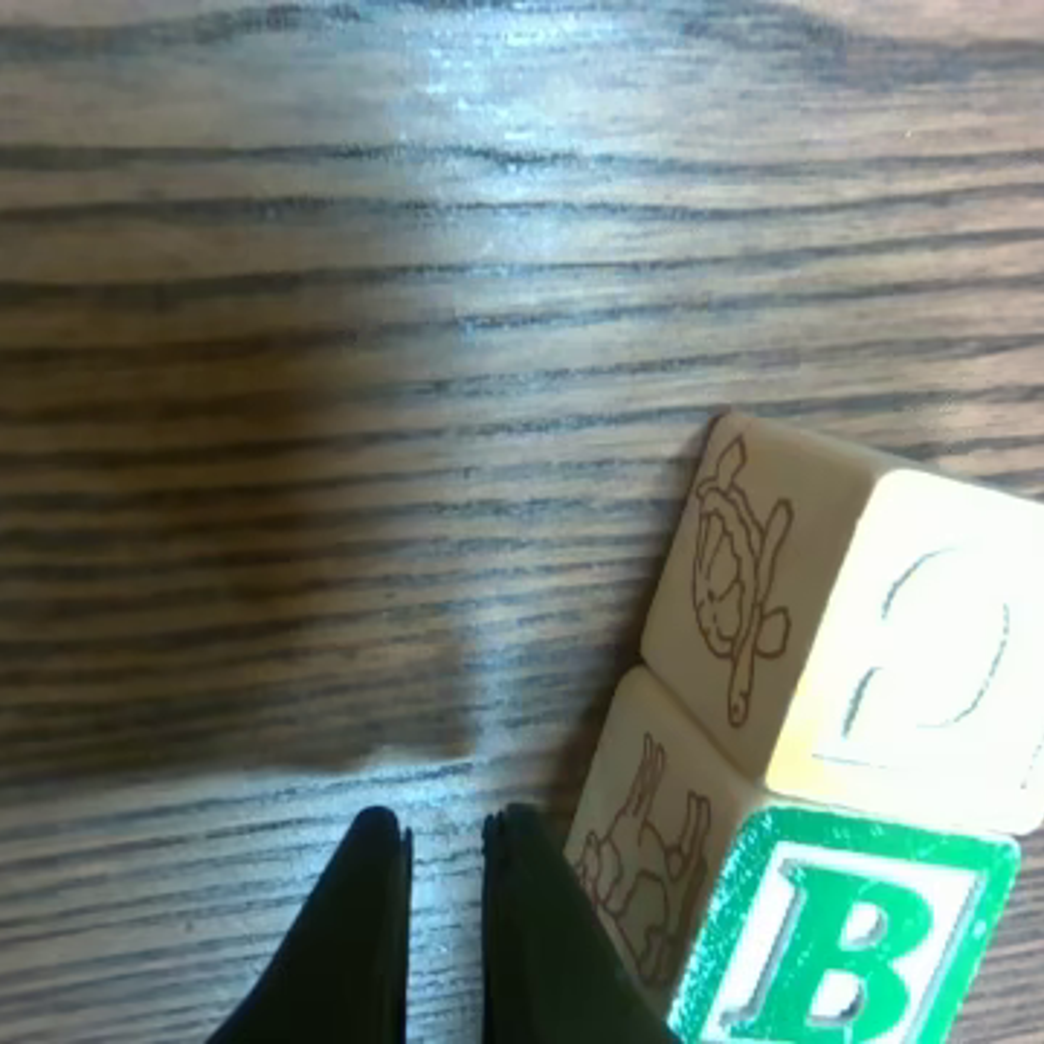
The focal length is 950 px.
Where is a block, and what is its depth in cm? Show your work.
Pixel: (897, 610)
Edges: (839, 804), (939, 477)
Size in the image = sqrt((939 - 839)**2 + (804 - 477)**2) = 342 px
Physical size ~ 2.9 cm
Depth = focal length * physical size / size in the image = 950 * 2.9 / 342 = 8.1 cm
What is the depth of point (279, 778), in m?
0.11
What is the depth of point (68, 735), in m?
0.10
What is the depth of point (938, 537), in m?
0.08
